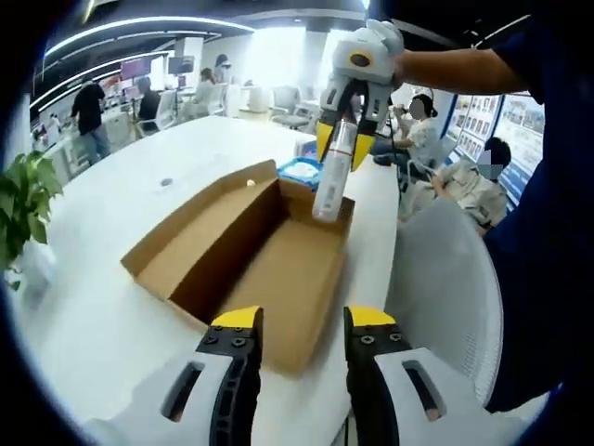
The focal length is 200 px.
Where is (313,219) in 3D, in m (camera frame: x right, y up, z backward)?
(0.018, 0.002, -0.396)

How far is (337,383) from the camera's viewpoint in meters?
0.19

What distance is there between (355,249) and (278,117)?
2755mm

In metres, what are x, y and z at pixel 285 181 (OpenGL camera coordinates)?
(-0.036, 0.074, -0.364)

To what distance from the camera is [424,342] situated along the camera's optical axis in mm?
198

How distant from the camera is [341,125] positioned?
0.702 feet

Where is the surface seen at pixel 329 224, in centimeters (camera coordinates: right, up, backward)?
(4.9, -0.7, -39.3)

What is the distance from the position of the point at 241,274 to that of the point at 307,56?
539.3 centimetres

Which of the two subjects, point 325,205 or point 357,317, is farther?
point 325,205

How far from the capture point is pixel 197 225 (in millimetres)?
308

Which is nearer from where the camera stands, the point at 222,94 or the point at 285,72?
the point at 222,94

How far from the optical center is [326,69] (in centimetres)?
377.5

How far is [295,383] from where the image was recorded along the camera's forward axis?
0.18 m

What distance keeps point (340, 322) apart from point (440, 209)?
1.042ft

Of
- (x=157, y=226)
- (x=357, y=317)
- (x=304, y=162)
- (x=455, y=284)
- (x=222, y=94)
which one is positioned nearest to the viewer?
(x=357, y=317)

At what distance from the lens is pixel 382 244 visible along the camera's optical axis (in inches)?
15.94

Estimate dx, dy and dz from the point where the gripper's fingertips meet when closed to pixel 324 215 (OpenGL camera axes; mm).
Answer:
(25, 57, -93)

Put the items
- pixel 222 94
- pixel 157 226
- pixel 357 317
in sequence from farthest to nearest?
1. pixel 222 94
2. pixel 157 226
3. pixel 357 317

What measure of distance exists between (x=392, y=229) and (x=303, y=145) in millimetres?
388

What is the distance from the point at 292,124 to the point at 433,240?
2649 millimetres

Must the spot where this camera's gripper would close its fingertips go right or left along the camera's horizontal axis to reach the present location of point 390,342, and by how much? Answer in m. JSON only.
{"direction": "right", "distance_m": 0.037}

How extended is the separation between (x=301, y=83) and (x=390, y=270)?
204.83 inches

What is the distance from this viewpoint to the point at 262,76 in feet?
13.19

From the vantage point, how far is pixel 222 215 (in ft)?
0.97

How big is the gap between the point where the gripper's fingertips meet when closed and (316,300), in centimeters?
17.1

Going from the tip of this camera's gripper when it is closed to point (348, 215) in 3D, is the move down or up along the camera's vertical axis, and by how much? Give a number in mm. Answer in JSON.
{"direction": "up", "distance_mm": 61}

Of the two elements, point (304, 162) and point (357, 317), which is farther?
point (304, 162)
